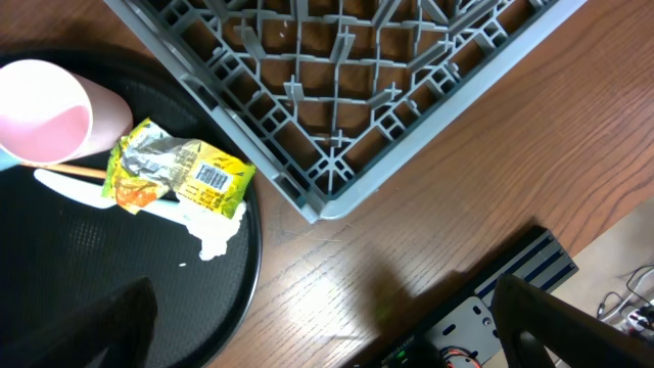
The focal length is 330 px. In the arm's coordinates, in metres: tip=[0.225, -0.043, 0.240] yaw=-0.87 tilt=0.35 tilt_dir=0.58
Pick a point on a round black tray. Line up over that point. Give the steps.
Round black tray: at (78, 248)
Going straight down, the gripper lands at: (315, 212)
Error right in the picture: about -0.242 m
Error up in the picture: about -0.055 m
Picture right, in the arm's axes = (cos(yaw), sin(yaw)) = (cos(-0.87), sin(-0.87)) = (0.645, -0.764)
Picture up, in the arm's axes = (-sin(yaw), cos(yaw)) = (0.764, 0.645)
Move = error right * picture right + error up * picture up = -0.242 * (0.645, -0.764) + (-0.055) * (0.764, 0.645) = (-0.198, 0.149) m
Target = tip + move = (0.225, -0.043) + (-0.198, 0.149) = (0.027, 0.106) m
Length of the move = sqrt((-0.198)^2 + 0.149^2) = 0.248 m
Lined up before moving (within 0.02 m)? 0.248 >= 0.02, so no
